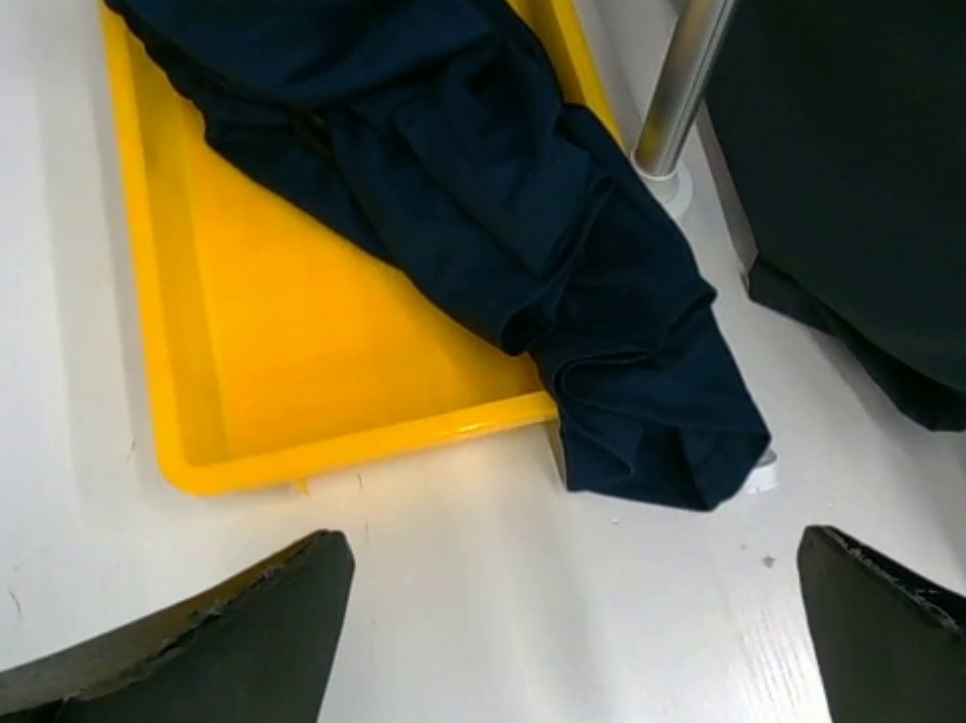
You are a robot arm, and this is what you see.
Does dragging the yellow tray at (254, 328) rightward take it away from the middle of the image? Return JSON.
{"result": "no"}
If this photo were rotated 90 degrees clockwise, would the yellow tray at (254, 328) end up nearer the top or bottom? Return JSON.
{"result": "top"}
